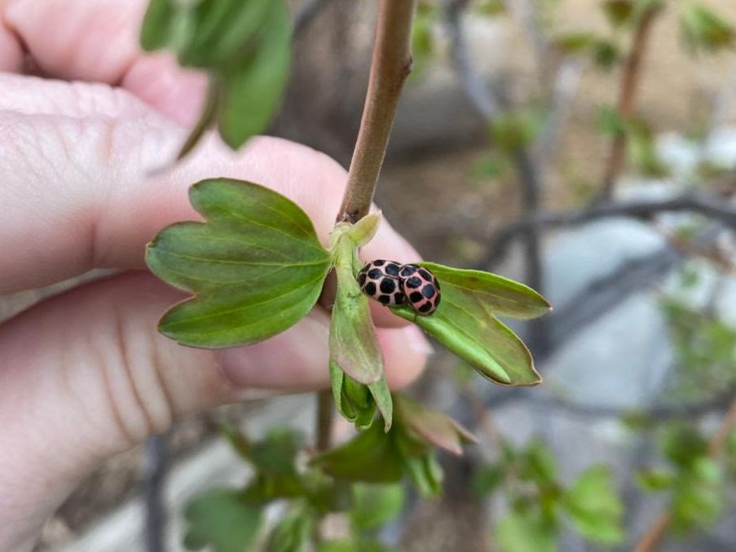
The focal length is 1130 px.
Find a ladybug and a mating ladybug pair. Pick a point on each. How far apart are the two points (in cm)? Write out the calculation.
Ladybug: pixel (382, 282), depth ≈ 13.7 cm
Mating ladybug pair: pixel (400, 285), depth ≈ 13.7 cm
Offset across the image ≈ 0.2 cm
Depth offset = 13.7 − 13.7 = 0.0 cm
Distance = √(offset across the image² + depth offset²) = √(0.2² + 0.0²) = 0.2 cm
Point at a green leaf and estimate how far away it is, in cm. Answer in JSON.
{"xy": [239, 265], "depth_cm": 14.1}
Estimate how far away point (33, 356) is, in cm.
19.0
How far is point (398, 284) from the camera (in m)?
0.137
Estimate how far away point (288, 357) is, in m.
0.194
